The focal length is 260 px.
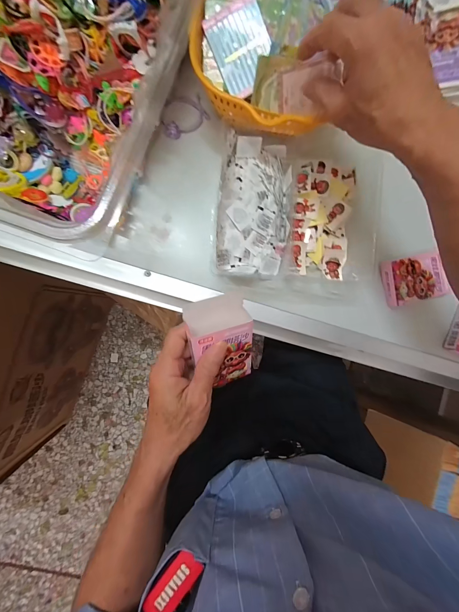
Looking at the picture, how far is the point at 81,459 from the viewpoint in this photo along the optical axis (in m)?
0.982

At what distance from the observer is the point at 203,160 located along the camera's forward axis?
35.4cm

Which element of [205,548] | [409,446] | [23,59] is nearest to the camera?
[205,548]

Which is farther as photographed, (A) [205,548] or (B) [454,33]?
(B) [454,33]

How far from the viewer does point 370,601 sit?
6.76 inches

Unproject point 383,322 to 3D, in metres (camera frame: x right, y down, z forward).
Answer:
(0.239, 0.025, 0.407)

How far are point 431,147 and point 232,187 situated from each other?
19.6 cm

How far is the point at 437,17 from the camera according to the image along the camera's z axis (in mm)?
387

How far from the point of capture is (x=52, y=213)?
32.1 centimetres

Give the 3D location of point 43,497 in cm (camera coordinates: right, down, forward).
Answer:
(-67.8, 69.7, 95.7)

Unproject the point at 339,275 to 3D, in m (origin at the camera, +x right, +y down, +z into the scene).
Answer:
(0.159, -0.044, 0.380)

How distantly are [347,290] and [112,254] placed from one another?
33.1 cm

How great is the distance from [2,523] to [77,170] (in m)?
1.286

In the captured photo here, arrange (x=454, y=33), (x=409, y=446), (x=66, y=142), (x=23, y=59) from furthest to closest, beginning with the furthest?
(x=409, y=446) > (x=454, y=33) > (x=66, y=142) > (x=23, y=59)

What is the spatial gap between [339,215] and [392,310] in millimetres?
166

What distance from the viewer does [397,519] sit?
199 mm

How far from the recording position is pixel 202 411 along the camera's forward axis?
261mm

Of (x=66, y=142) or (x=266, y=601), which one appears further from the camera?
(x=66, y=142)

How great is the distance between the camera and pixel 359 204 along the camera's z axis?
0.371 m

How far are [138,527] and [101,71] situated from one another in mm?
486

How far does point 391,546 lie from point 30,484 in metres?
1.218

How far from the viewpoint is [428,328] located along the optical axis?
406 mm
